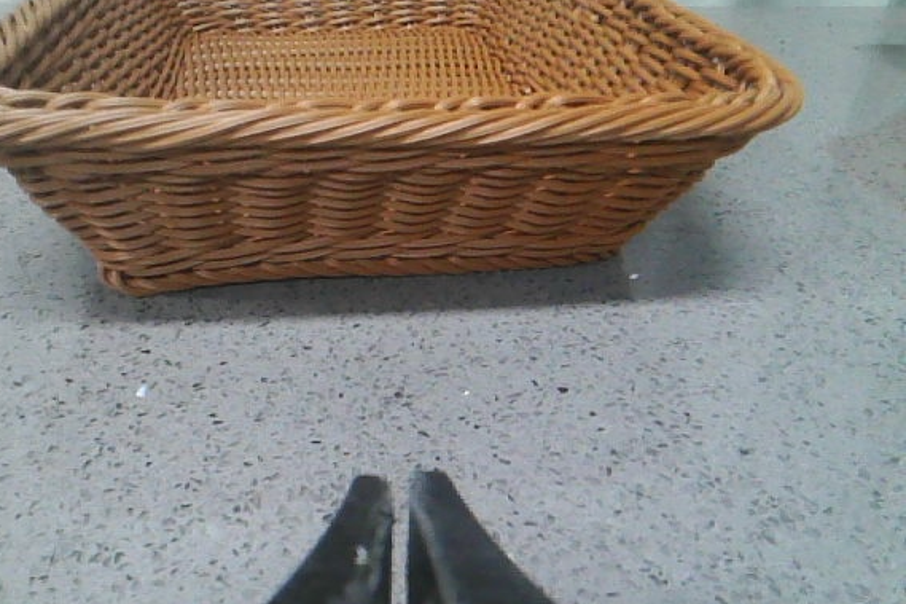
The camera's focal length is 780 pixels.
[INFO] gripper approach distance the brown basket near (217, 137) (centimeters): 9.9
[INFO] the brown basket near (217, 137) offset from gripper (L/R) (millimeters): left 42
